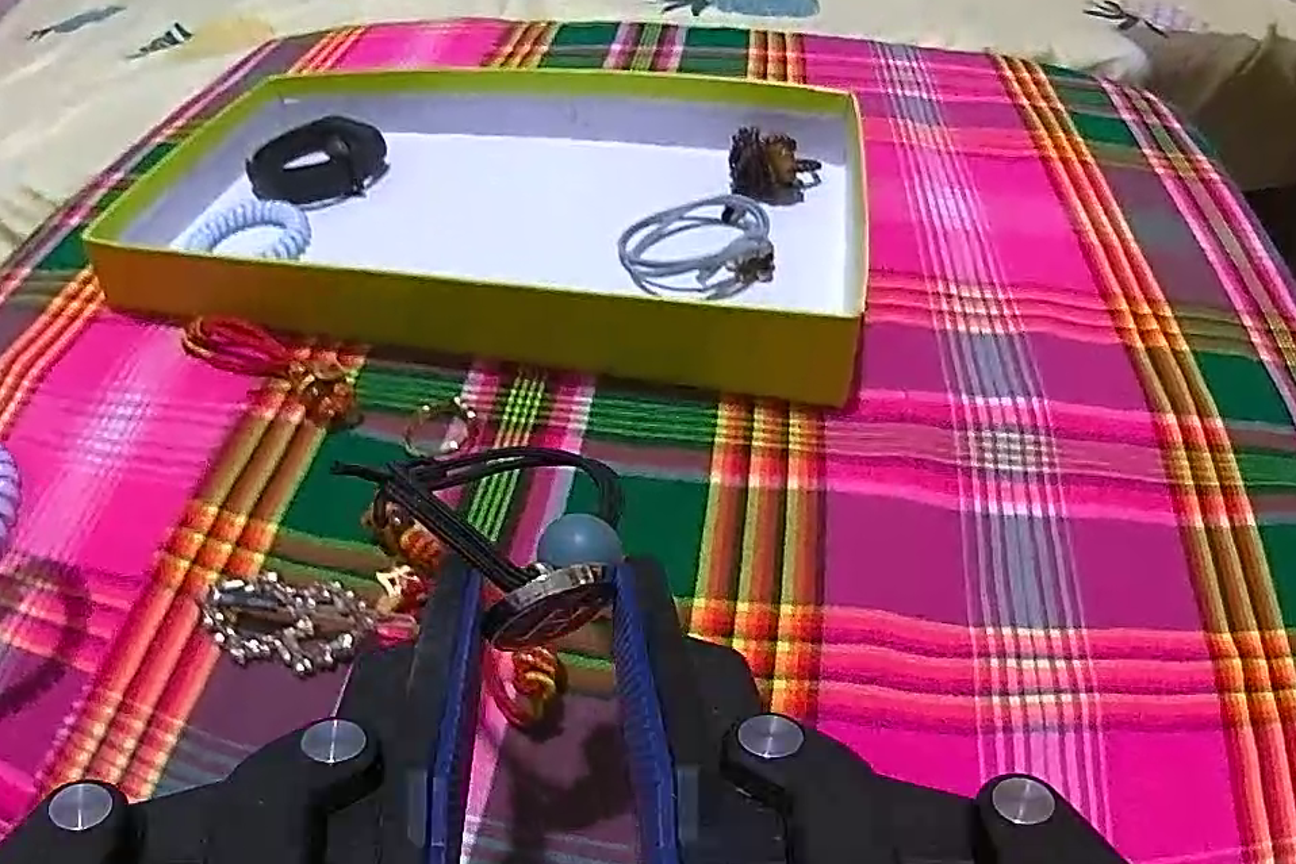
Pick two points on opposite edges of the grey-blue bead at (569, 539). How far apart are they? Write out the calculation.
Actual span ≈ 1.3 cm
Edges: (538, 541), (619, 538)
Apparent span = √((619 − 538)² + (541 − 538)²) = 81 px
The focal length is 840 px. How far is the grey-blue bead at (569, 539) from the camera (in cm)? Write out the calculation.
Depth = focal length × actual span / apparent span = 840 × 1.3 / 81 = 13.5 cm
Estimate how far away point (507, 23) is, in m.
0.487
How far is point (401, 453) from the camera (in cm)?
23.6
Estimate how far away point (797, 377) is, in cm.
22.6
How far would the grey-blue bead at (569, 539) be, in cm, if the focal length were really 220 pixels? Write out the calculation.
Depth = focal length × actual span / apparent span = 220 × 1.3 / 81 = 3.5 cm
